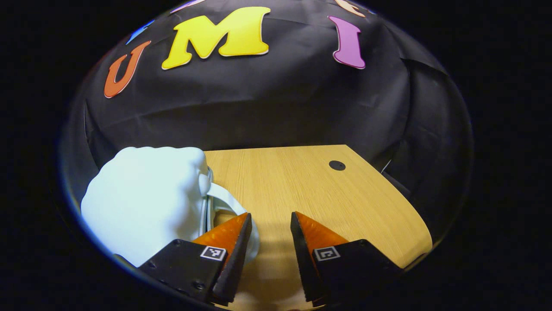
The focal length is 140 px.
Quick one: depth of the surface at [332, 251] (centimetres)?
~6.2 centimetres.
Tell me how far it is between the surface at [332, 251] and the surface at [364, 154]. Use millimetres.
~598 millimetres.
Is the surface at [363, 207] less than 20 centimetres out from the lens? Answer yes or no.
No.
